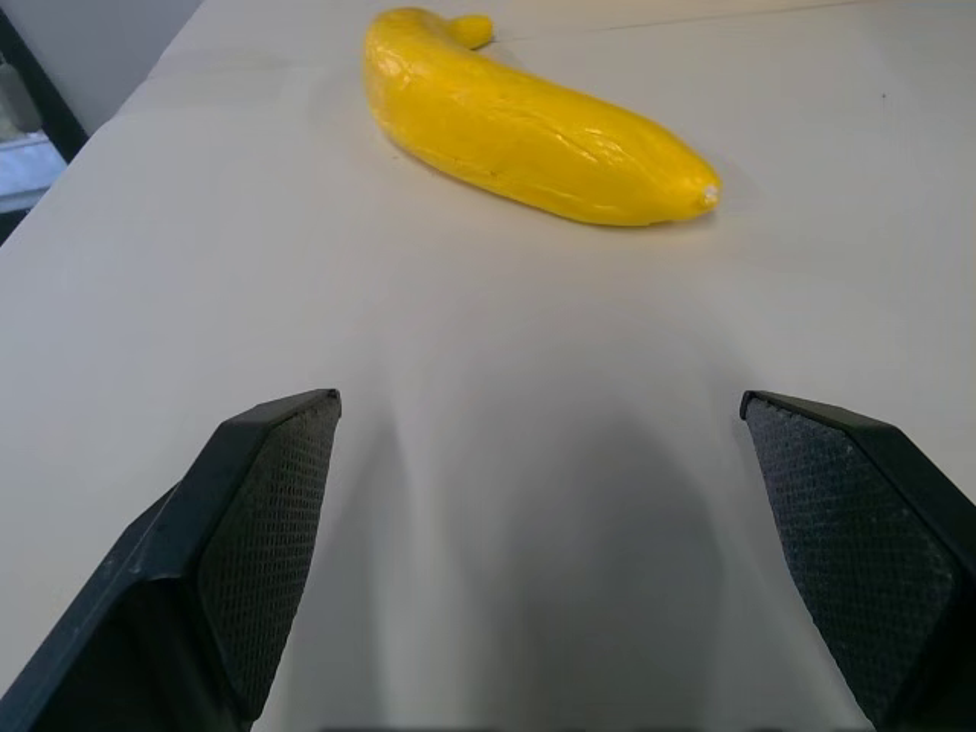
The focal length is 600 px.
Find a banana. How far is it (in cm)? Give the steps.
Pixel: (499, 128)
Endpoints: (494, 193), (560, 87)
Apparent size = √((560 - 494)² + (193 - 87)²) = 125 px
True size ≈ 3.3 cm
Distance from the camera = focal length · true size / apparent size = 600 · 3.3 / 125 = 15.8 cm
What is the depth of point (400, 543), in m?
0.107
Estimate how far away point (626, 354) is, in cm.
13.1
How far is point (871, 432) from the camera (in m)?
0.073
